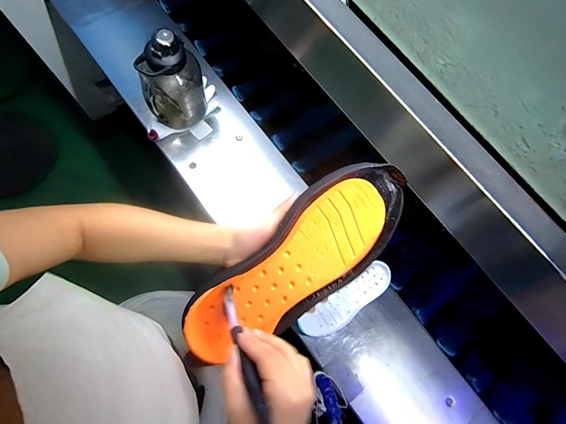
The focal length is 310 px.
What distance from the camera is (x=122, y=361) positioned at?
0.236 metres

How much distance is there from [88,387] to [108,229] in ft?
0.616

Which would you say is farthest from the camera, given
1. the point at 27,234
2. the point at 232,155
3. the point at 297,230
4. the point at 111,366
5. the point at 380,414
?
the point at 232,155

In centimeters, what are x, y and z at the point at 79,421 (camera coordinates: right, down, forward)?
(-12.2, 12.5, 18.3)

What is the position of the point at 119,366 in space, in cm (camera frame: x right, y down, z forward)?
(-12.3, 11.6, 23.1)

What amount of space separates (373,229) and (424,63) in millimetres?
217

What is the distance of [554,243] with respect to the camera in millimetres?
322

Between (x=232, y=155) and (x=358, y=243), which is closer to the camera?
(x=358, y=243)

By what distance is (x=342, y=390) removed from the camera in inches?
25.20

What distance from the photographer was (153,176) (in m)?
1.517

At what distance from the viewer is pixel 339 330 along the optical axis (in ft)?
2.244

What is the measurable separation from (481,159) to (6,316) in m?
0.447

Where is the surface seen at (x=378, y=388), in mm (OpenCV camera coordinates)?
(202, 375, 652)

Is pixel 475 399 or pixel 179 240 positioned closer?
pixel 179 240

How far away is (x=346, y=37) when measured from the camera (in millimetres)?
374

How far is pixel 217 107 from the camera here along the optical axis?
31.32 inches

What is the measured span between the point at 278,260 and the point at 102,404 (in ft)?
0.693

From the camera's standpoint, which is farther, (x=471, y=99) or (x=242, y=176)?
(x=242, y=176)

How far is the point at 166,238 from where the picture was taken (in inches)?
14.50

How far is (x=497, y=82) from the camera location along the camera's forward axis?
1.272 ft

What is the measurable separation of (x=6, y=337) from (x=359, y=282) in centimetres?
61.6

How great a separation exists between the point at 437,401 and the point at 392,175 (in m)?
0.577

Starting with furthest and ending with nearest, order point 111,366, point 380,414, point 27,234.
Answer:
1. point 380,414
2. point 27,234
3. point 111,366
